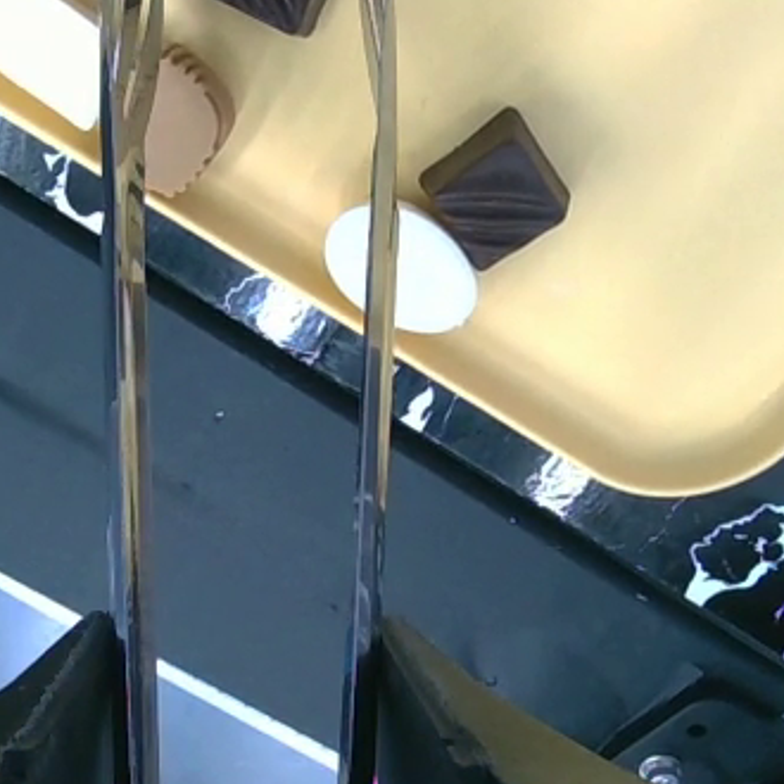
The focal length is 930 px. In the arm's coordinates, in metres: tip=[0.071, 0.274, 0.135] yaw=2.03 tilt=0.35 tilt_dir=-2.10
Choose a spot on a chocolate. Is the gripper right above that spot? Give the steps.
Chocolate: at (495, 191)
Going straight down, the gripper lands at: (243, 637)
Error right in the picture ≈ 0.036 m
Error up in the picture ≈ 0.045 m
Picture right, in the arm's axes = (cos(yaw), sin(yaw)) = (cos(2.03), sin(2.03)) = (-0.443, 0.896)
Picture up, in the arm's axes = (-sin(yaw), cos(yaw)) = (-0.896, -0.443)
Move = error right × picture right + error up × picture up = 0.036 × (-0.443, 0.896) + 0.045 × (-0.896, -0.443) = (-0.056, 0.012) m
New position = tip + move = (0.071, 0.274) + (-0.056, 0.012) = (0.015, 0.286) m
Distance to move = √((-0.056)² + 0.012²) = 0.057 m
Lined up (within 0.02 m)? 0.057 ≥ 0.02, so no
